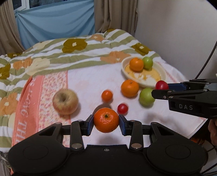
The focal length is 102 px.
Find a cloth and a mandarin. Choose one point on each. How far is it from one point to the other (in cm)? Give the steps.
Cloth: at (95, 81), depth ≈ 36.7 cm
Mandarin: at (106, 120), depth ≈ 13.1 cm
Difference in the image plane ≈ 9.1 cm
Depth difference = 36.7 - 13.1 = 23.6 cm
Distance = √(difference in the image plane² + depth difference²) = √(9.1² + 23.6²) = 25.3 cm
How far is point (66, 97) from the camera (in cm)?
24.5
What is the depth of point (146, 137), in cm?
23.2
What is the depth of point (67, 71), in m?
0.402
